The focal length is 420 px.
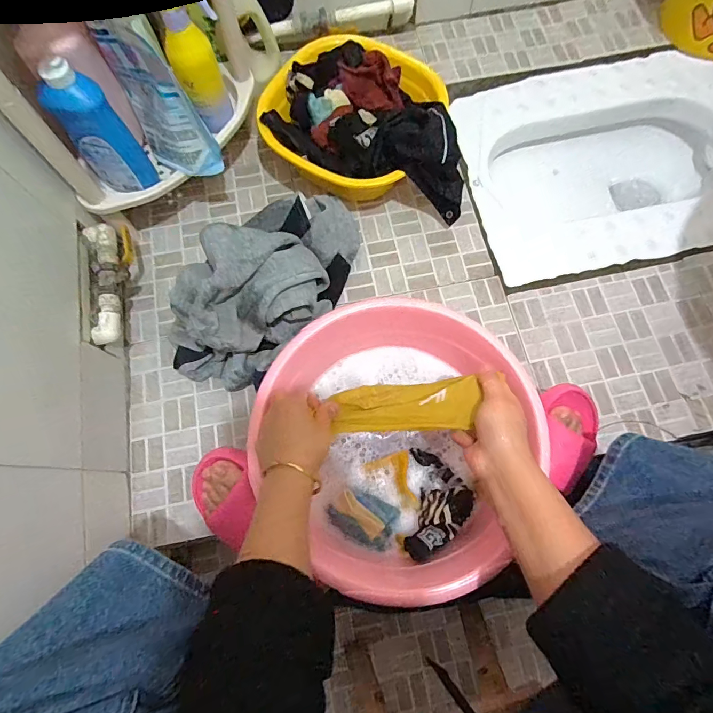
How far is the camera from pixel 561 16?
78.7 cm

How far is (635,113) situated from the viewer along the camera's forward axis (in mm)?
786

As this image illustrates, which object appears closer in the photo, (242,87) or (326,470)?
(326,470)

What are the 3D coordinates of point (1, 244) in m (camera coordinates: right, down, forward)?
(-0.368, -0.117, 0.434)

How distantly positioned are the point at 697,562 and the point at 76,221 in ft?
2.512

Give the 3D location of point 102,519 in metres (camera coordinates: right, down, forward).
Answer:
(-0.314, 0.200, 0.515)

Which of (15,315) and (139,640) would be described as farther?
(15,315)

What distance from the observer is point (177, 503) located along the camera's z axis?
1.905 ft

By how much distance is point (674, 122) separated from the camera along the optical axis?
788 millimetres

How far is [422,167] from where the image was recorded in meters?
0.613

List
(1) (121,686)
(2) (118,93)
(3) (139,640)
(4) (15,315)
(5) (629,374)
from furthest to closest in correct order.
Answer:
(5) (629,374)
(2) (118,93)
(4) (15,315)
(3) (139,640)
(1) (121,686)

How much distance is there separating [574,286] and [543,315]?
0.071 meters

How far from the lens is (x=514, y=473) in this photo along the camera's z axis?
38.7 cm

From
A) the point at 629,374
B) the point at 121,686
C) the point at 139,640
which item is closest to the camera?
the point at 121,686

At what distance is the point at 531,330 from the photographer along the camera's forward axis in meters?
0.650

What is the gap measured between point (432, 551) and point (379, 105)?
61.1 centimetres

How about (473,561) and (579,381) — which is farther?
(579,381)

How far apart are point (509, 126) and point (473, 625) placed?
2.747 feet

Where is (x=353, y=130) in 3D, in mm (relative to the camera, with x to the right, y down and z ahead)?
(-4, -314, 580)

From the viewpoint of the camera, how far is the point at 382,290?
671 mm

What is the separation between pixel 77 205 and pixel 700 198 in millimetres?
950

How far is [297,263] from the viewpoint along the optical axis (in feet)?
1.728

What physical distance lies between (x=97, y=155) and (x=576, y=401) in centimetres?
69.8
